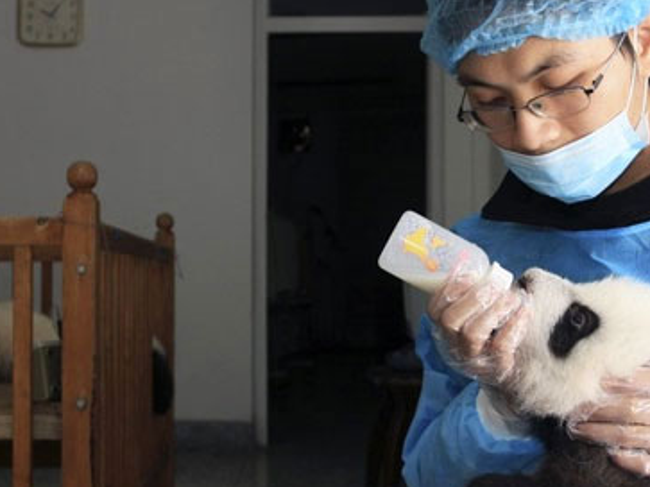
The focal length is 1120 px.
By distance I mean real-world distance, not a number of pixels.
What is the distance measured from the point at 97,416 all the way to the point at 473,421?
1.41 metres

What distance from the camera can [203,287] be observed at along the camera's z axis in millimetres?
5036

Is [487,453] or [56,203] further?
[56,203]

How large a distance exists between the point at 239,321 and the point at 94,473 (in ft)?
8.85

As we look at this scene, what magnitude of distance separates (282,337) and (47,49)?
380cm

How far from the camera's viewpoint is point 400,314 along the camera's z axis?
10.0 m

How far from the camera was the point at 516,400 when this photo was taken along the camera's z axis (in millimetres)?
1059

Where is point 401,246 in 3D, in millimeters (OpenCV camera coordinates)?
(72, 3, 1066)

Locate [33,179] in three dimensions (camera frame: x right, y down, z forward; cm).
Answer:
(-131, -29, 495)

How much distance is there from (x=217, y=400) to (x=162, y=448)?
1382 mm

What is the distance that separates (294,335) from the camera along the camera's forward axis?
8.59 meters

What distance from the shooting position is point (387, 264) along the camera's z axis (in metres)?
1.07

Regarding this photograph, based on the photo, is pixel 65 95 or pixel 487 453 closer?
pixel 487 453

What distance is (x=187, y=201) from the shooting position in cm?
501

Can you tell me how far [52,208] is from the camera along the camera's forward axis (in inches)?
195

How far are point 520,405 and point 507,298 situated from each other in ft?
0.37

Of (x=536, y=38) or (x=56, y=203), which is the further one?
(x=56, y=203)

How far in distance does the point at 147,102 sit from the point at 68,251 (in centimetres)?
277

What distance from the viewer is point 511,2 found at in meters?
1.17

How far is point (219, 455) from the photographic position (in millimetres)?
4888

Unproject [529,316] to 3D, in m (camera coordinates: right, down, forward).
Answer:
(0.18, 0.07, 1.03)

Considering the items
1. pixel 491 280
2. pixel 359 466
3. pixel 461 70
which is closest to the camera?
pixel 491 280

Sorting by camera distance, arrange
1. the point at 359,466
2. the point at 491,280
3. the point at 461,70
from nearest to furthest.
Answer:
the point at 491,280
the point at 461,70
the point at 359,466
